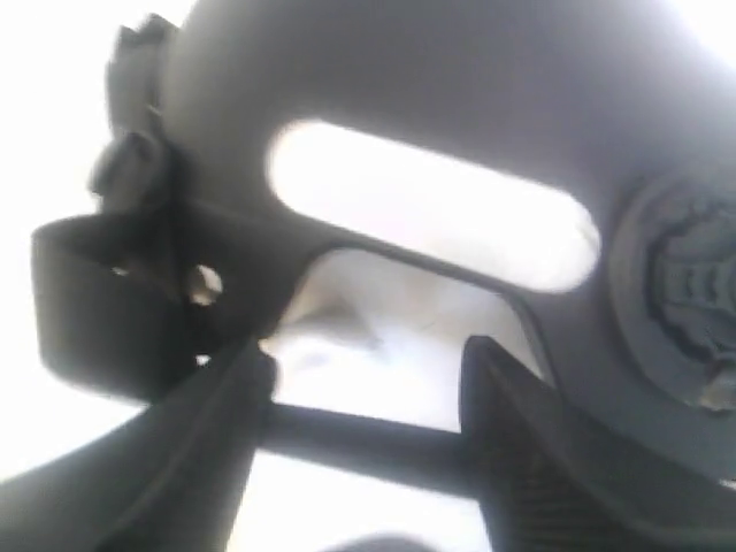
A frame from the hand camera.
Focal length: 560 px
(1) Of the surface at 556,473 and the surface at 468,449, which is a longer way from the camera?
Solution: The surface at 468,449
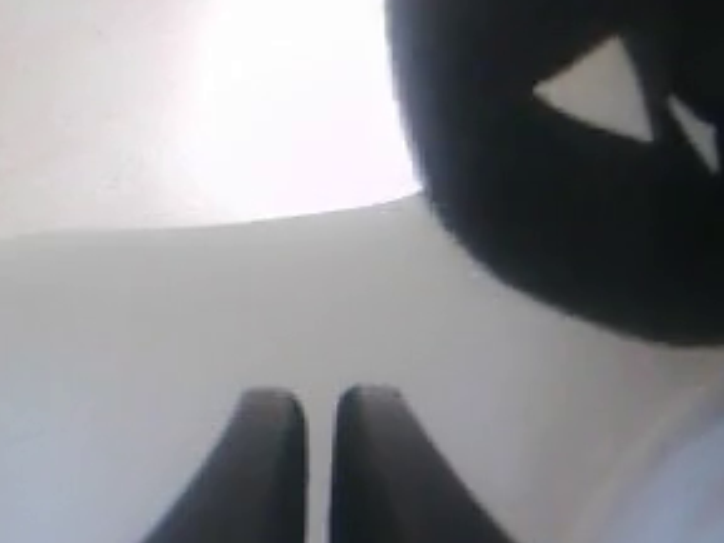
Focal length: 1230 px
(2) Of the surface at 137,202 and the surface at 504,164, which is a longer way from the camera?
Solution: The surface at 137,202
